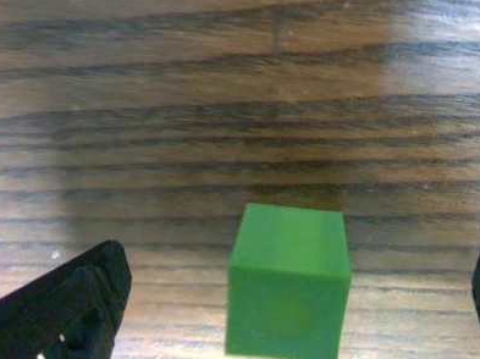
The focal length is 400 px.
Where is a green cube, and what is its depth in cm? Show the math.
Position in the image: (290, 279)
Opposite edges: (228, 278), (349, 285)
Apparent span = √((349 - 228)² + (285 - 278)²) = 121 px
Real span ≈ 2.6 cm
Distance from the camera = focal length × real span / apparent span = 400 × 2.6 / 121 = 8.6 cm
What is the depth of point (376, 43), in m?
0.094
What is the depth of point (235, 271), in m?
0.084
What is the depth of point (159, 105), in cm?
10.0
